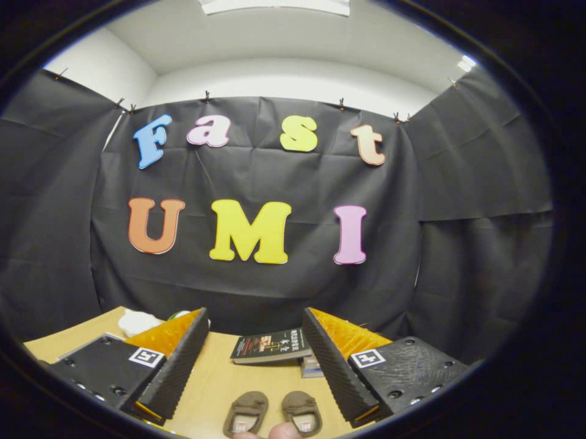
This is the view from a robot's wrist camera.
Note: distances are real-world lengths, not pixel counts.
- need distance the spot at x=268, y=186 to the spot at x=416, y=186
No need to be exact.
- Approx. 83 cm
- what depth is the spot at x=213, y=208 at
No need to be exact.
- Approx. 81 cm
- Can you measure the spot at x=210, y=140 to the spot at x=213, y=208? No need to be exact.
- Approx. 41 cm
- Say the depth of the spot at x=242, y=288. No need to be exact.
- Approx. 78 cm
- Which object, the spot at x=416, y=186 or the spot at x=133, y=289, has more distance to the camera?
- The spot at x=416, y=186
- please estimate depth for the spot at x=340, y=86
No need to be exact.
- Approx. 104 cm
